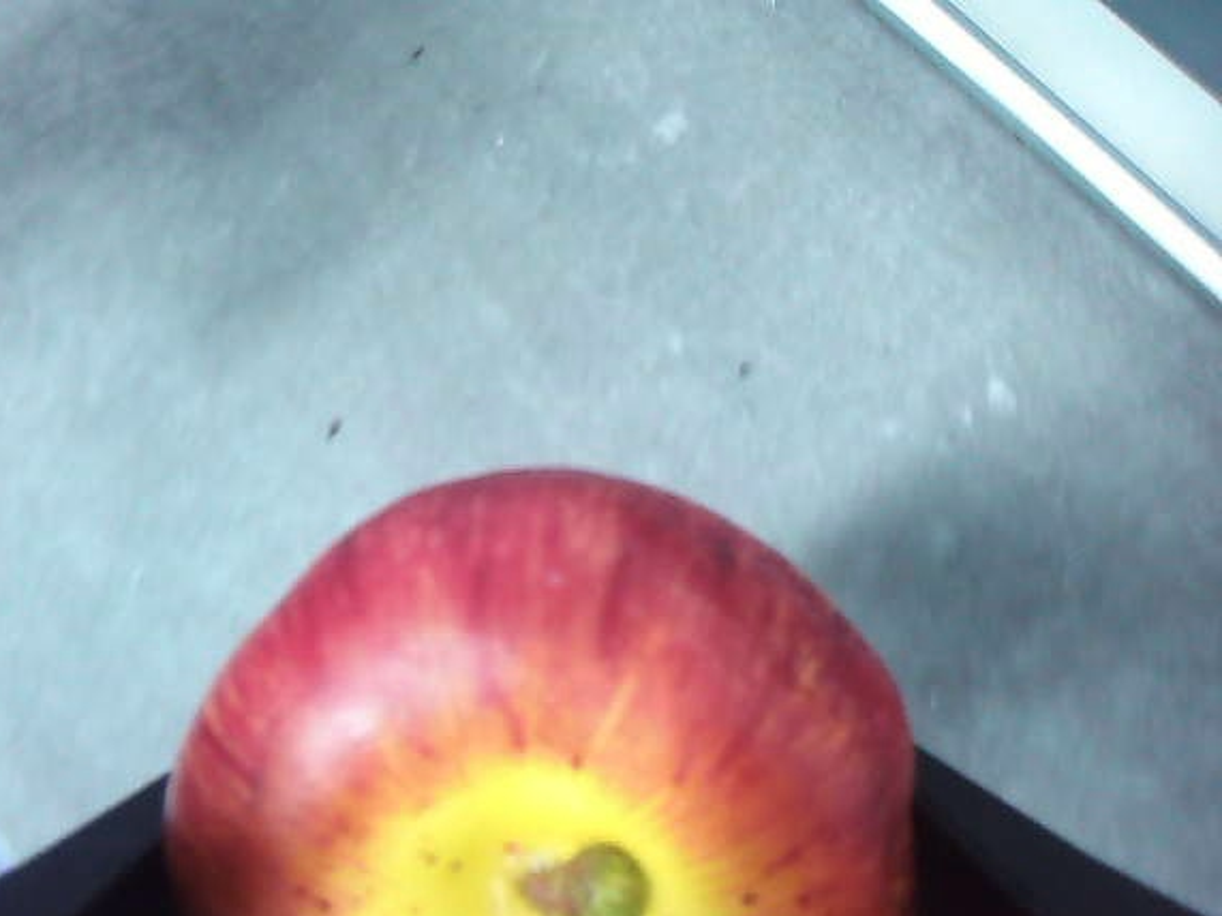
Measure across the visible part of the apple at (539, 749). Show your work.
Real span ~ 6.3 cm
Edges: (185, 749), (910, 749)
Span in the image = 910 - 185 = 725 px
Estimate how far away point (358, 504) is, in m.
0.285
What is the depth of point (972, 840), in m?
0.087
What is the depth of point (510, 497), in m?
0.082
